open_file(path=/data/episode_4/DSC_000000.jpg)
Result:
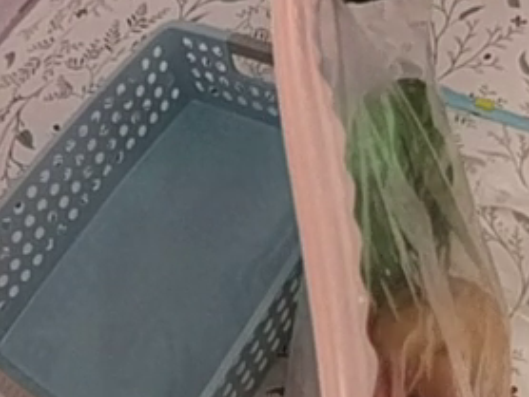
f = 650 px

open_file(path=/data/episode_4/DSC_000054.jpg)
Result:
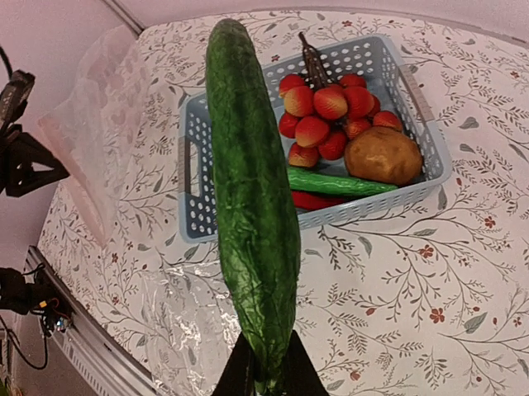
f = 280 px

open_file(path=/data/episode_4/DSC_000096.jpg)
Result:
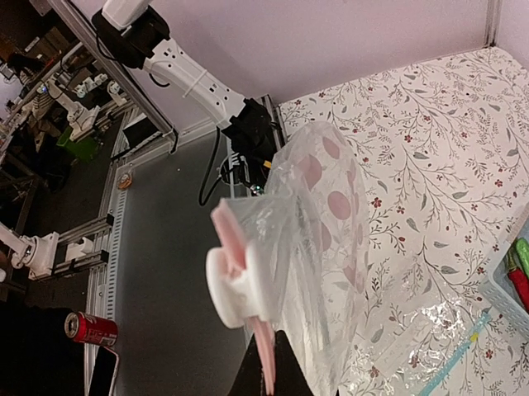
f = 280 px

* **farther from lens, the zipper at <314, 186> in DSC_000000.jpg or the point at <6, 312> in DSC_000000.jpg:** the point at <6, 312> in DSC_000000.jpg
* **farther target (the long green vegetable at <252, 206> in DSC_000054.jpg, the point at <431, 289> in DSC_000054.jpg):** the point at <431, 289> in DSC_000054.jpg
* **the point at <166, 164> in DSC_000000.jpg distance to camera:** 52.2 cm
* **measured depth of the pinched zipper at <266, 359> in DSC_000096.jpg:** 7.3 cm
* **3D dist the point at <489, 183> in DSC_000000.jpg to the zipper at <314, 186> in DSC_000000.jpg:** 37.6 cm
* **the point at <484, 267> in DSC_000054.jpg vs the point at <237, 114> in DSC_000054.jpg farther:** the point at <484, 267> in DSC_000054.jpg
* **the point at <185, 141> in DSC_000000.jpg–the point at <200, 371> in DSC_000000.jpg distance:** 19.9 cm
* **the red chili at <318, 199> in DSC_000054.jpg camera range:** 32.6 cm
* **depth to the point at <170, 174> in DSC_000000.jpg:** 51.5 cm
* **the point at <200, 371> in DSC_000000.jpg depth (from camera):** 41.5 cm
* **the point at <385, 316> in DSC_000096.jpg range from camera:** 37.8 cm
